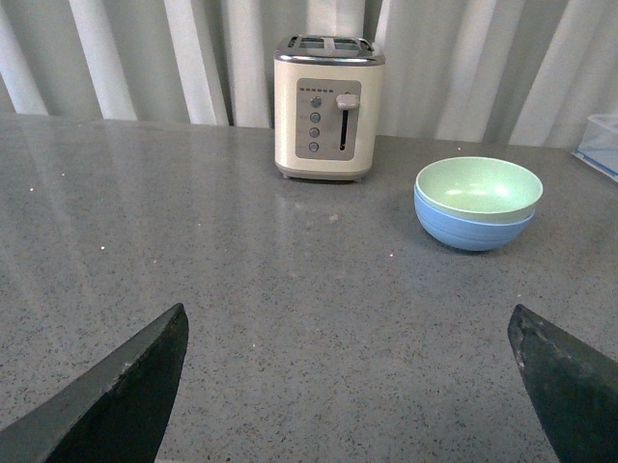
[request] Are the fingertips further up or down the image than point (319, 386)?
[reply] up
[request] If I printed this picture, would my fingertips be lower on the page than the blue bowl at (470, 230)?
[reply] yes
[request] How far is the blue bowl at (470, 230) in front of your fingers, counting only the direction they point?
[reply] 27.9cm
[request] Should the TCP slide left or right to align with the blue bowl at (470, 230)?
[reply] right
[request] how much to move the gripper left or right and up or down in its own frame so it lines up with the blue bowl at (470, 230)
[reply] right 16.4cm, down 12.8cm
